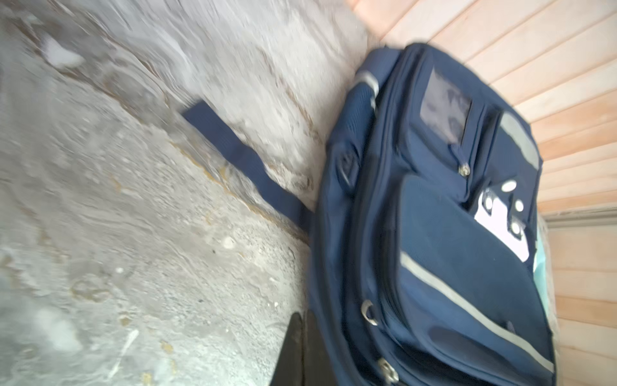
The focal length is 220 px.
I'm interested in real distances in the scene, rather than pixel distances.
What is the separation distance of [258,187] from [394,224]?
0.130m

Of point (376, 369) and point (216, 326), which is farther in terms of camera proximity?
point (216, 326)

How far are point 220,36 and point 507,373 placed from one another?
1.310 ft

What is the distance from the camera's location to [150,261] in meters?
0.164

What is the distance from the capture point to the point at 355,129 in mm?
215

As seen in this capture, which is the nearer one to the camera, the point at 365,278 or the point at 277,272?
the point at 365,278

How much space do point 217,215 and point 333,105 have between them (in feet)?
0.659

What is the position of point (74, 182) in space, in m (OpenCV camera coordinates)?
(-0.159, -0.011, 0.151)

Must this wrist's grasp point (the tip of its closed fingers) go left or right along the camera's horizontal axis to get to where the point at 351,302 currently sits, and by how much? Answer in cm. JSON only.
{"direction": "right", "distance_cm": 3.8}

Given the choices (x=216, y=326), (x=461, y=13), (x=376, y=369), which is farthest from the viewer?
(x=461, y=13)

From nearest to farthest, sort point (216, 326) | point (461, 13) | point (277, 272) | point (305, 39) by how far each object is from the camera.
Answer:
point (216, 326) < point (277, 272) < point (305, 39) < point (461, 13)

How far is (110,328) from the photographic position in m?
0.147

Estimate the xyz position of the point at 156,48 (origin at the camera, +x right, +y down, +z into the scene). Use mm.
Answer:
(-130, -125, 192)

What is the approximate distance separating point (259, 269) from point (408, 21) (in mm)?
446

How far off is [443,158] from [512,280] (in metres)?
0.151

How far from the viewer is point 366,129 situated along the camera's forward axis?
22.0 centimetres

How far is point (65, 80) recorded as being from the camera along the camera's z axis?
0.518ft

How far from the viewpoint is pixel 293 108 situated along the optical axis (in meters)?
0.255

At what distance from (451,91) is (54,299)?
0.426 m

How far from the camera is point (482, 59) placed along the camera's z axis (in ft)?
1.276

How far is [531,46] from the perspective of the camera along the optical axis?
13.98 inches

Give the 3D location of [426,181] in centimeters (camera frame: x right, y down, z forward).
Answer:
(12.4, -1.5, 21.4)

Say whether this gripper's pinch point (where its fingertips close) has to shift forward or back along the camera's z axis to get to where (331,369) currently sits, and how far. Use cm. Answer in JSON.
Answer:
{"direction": "back", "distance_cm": 3.1}

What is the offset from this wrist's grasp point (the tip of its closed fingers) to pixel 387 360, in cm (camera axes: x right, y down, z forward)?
(6.0, 5.4, 5.6)

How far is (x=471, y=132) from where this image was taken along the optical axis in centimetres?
28.0

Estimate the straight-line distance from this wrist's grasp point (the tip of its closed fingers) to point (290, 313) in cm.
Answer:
12.9

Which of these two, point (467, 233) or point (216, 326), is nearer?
point (216, 326)
